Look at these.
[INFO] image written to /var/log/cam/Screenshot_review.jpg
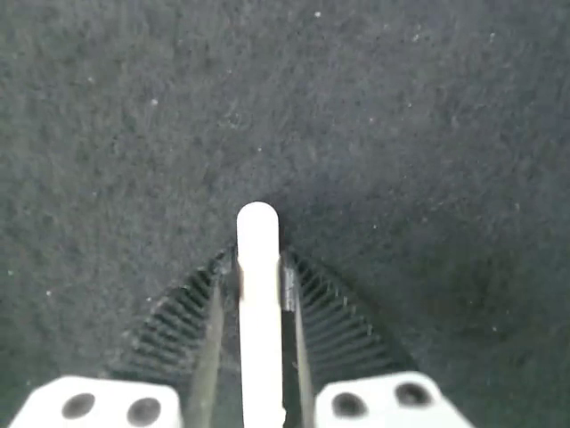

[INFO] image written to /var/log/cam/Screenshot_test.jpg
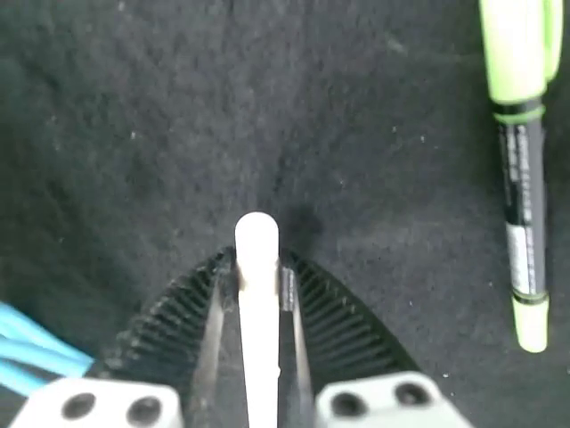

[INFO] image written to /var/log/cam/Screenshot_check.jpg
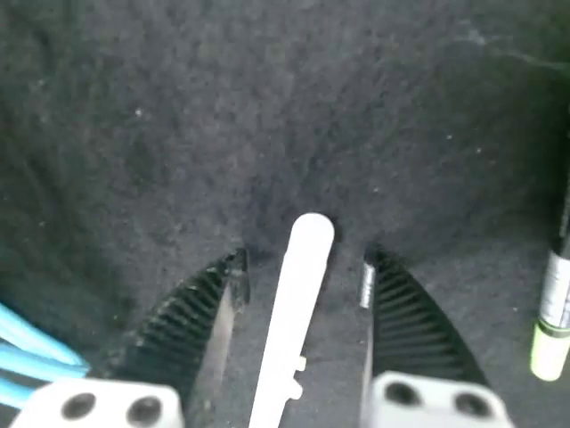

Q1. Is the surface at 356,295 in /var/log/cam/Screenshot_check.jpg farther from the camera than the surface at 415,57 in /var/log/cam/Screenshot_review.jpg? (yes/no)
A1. Yes

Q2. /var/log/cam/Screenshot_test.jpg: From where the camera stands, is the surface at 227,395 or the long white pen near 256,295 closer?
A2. The long white pen near 256,295

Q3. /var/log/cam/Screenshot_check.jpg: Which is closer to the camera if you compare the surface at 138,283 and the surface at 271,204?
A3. The surface at 271,204

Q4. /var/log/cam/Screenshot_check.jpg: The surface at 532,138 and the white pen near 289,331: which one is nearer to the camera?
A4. The surface at 532,138

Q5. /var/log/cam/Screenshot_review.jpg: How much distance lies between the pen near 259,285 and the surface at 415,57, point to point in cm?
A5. Around 7.5 cm

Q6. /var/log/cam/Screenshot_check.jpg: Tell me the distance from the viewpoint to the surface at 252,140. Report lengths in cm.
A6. Around 10.0 cm

